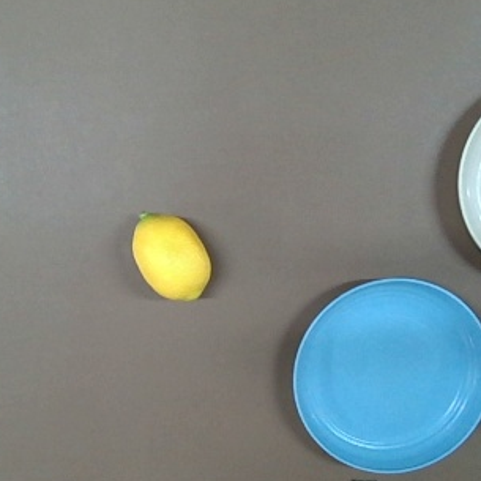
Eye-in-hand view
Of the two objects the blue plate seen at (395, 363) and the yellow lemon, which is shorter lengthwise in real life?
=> the yellow lemon
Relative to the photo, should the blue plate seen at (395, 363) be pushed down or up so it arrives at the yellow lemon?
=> up
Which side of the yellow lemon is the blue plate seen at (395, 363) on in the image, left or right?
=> right
